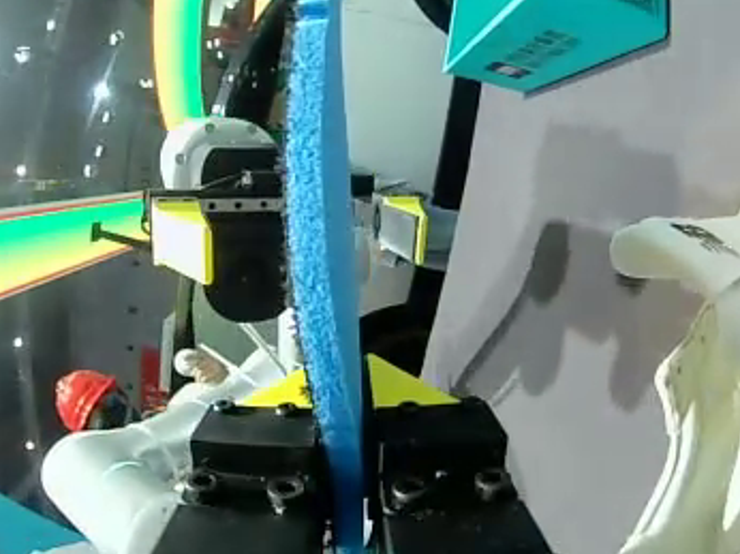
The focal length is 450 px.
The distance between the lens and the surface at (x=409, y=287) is 2.687 metres.
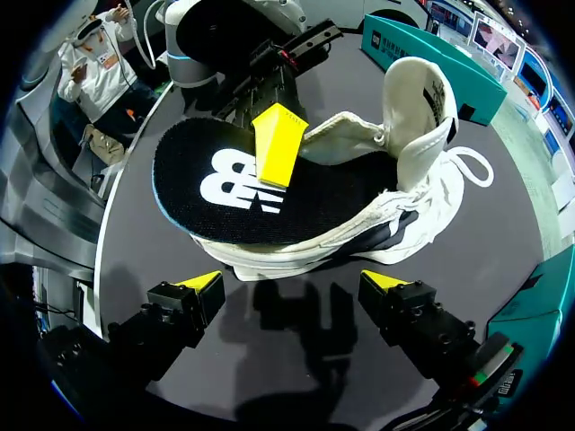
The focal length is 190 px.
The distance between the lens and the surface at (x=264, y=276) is 0.174 metres.
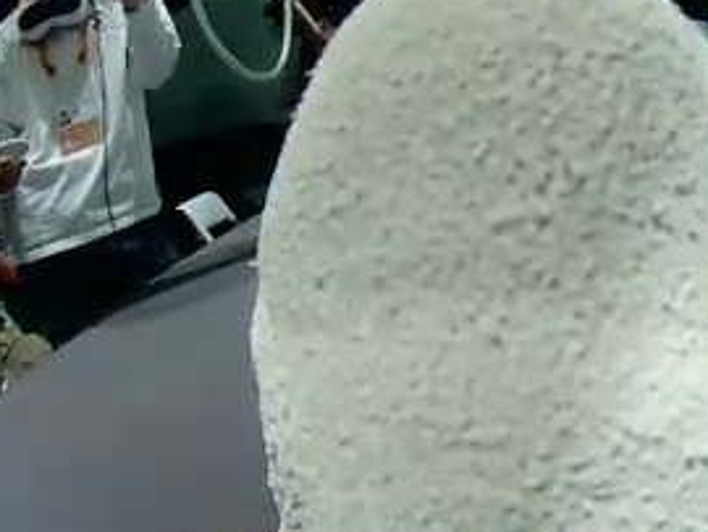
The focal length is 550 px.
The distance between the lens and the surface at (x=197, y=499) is 0.194 metres.
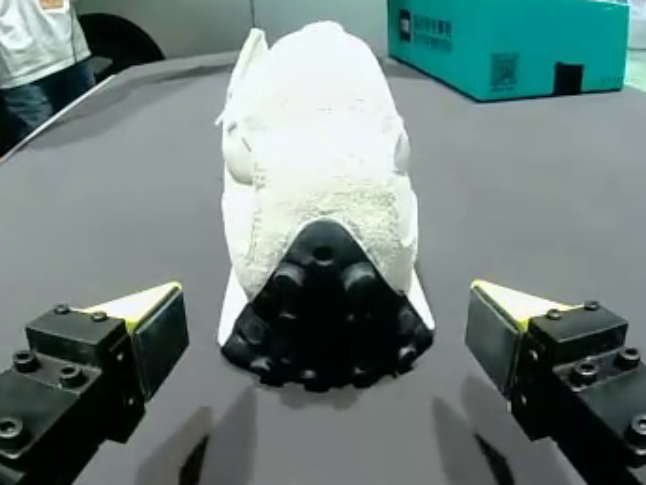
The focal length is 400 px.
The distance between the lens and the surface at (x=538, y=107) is 0.412 metres.
